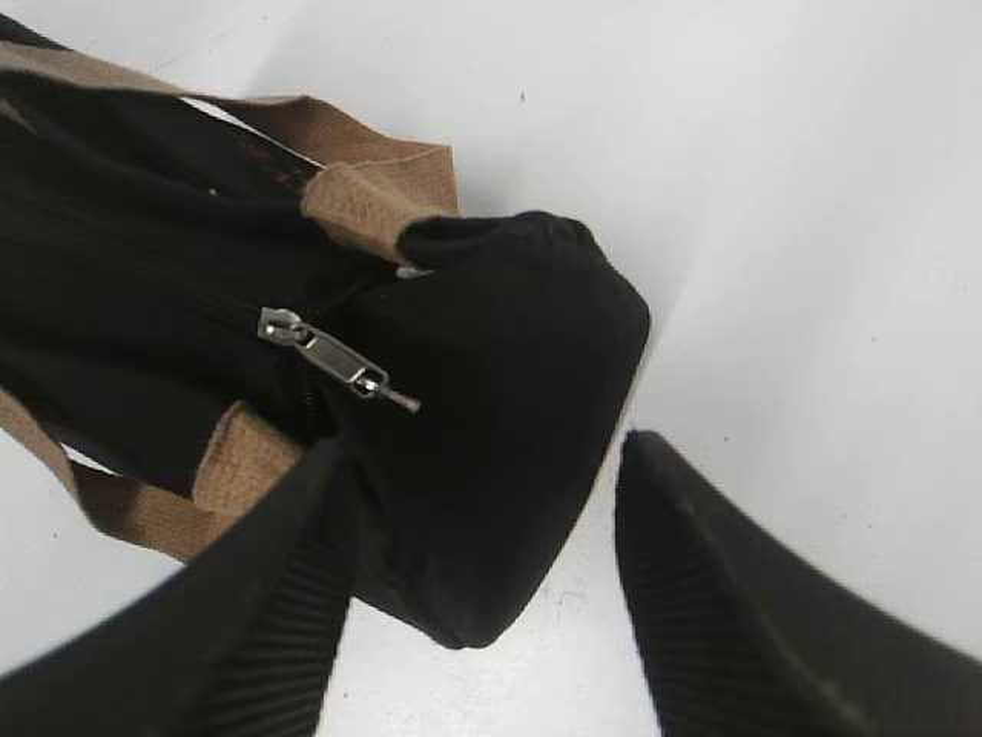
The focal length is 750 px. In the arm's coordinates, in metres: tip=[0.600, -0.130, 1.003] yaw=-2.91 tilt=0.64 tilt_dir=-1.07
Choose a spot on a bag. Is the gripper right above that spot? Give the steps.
Bag: at (217, 310)
Where the gripper would land: (575, 486)
Error right in the picture ≈ -0.067 m
Error up in the picture ≈ 0.042 m
Picture right, in the arm's axes = (cos(yaw), sin(yaw)) = (cos(-2.91), sin(-2.91)) = (-0.973, -0.230)
Picture up, in the arm's axes = (-sin(yaw), cos(yaw)) = (0.230, -0.973)
Move = error right × picture right + error up × picture up = -0.067 × (-0.973, -0.230) + 0.042 × (0.230, -0.973) = (0.075, -0.025) m
Target = tip + move = (0.600, -0.130) + (0.075, -0.025) = (0.675, -0.155) m
Distance to move = √(0.075² + (-0.025)²) = 0.079 m
Lined up (within 0.02 m)? 0.079 ≥ 0.02, so no
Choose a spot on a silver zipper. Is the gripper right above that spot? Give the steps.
Silver zipper: at (281, 326)
Where the gripper would land: (575, 486)
Error right in the picture ≈ -0.052 m
Error up in the picture ≈ 0.037 m
Picture right, in the arm's axes = (cos(yaw), sin(yaw)) = (cos(-2.91), sin(-2.91)) = (-0.973, -0.230)
Picture up, in the arm's axes = (-sin(yaw), cos(yaw)) = (0.230, -0.973)
Move = error right × picture right + error up × picture up = -0.052 × (-0.973, -0.230) + 0.037 × (0.230, -0.973) = (0.059, -0.024) m
Target = tip + move = (0.600, -0.130) + (0.059, -0.024) = (0.659, -0.154) m
Distance to move = √(0.059² + (-0.024)²) = 0.064 m
Lined up (within 0.02 m)? 0.064 ≥ 0.02, so no
